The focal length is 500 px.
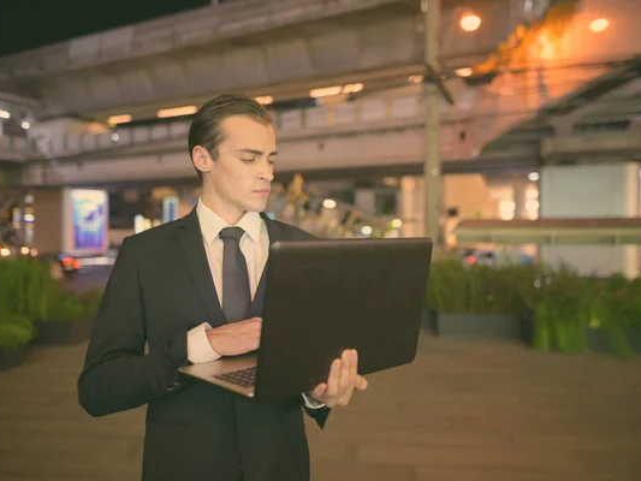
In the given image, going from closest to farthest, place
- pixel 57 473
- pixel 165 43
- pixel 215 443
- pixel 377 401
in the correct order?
pixel 215 443 < pixel 57 473 < pixel 377 401 < pixel 165 43

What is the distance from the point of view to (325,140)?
750 inches

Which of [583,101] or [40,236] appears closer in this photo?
[583,101]

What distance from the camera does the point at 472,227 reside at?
10645mm

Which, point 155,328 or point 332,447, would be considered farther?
point 332,447

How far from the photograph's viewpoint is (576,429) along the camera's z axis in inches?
162

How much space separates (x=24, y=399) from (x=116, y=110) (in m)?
20.8

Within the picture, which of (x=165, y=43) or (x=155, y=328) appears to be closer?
(x=155, y=328)

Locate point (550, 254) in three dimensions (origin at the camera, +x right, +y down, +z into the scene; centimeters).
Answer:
(849, 51, 1851)

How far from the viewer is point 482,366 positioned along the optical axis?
6.05m

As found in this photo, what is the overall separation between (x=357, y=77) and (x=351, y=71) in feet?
0.98

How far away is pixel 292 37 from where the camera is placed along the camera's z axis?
17600 mm

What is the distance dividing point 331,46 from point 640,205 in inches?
481

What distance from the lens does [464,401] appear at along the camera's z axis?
15.8 feet

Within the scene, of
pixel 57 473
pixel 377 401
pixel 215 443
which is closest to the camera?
pixel 215 443

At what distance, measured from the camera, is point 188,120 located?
26.4 m

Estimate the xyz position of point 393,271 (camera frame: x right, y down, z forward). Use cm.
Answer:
(17, 7, 120)

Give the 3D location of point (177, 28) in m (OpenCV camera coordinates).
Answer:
(-5.43, -8.05, 19.08)

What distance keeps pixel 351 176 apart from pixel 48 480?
19738 millimetres

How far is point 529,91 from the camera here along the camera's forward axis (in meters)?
14.4

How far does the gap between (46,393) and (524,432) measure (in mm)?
4532

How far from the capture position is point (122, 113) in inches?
918

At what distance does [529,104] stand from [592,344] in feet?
31.6
